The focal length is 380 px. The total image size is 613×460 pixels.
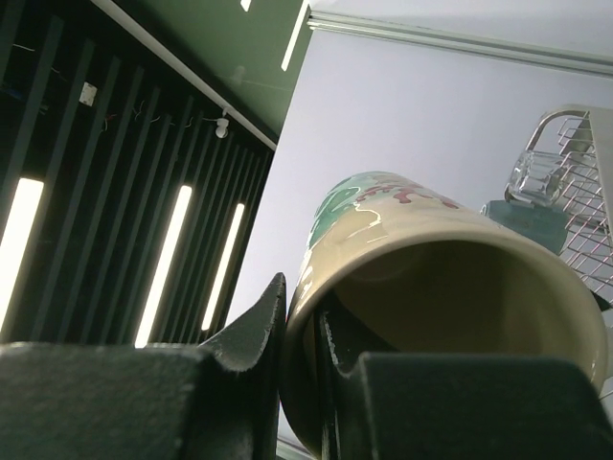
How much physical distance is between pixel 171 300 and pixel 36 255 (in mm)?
1028

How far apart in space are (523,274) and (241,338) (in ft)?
0.34

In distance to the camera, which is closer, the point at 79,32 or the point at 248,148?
the point at 79,32

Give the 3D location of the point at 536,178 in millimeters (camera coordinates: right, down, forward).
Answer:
(332, -74, 538)

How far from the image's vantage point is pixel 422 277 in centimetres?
19.0

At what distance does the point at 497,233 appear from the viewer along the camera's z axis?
97mm

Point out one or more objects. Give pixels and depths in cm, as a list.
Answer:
- mug (431,278): 18.6 cm

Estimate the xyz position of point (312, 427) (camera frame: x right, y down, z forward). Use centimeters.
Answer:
(0.1, 6.1, 11.6)

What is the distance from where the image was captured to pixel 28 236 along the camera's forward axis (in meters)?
1.53

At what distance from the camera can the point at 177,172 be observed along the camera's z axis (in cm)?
236.4

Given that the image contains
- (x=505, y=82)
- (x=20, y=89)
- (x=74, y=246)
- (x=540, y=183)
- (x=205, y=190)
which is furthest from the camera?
(x=205, y=190)

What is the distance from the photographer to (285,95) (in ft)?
7.63

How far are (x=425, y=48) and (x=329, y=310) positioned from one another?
924mm

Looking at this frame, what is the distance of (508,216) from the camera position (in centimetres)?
56.2

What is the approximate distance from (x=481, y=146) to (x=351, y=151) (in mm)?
288

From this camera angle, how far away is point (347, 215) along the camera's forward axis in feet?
0.47

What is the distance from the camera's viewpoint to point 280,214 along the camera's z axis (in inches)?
36.29

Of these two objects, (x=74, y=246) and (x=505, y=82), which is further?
(x=74, y=246)
